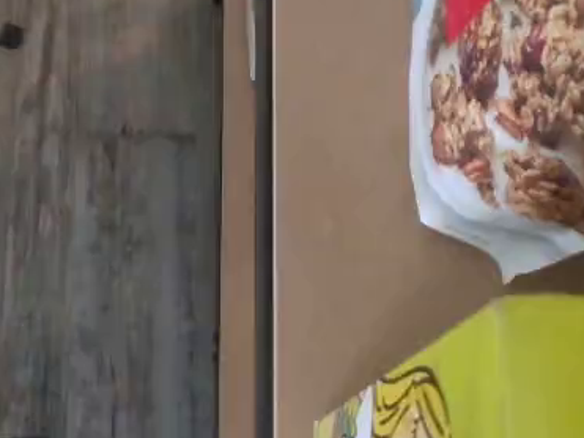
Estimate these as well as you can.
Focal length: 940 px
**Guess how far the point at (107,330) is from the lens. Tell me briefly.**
Maybe 100.9 centimetres.

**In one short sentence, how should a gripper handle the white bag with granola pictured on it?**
Grip it gently so the bag doesn't tear and its contents aren't crushed.

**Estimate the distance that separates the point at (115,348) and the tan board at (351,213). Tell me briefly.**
73.8 centimetres or so.

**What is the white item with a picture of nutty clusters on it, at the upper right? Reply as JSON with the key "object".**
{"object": "bag of granola"}

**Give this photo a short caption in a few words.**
Food packages on a brown surface

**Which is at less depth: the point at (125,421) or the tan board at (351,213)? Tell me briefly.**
The tan board at (351,213).

